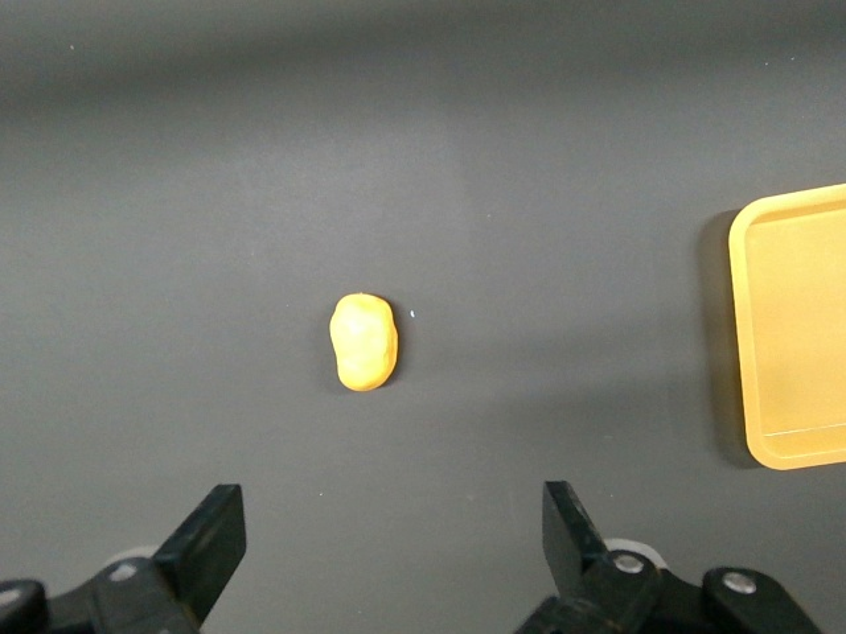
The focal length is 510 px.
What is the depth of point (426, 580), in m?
0.560
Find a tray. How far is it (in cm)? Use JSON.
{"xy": [785, 238], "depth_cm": 48.4}
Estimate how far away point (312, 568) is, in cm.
56.3
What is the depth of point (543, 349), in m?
0.517
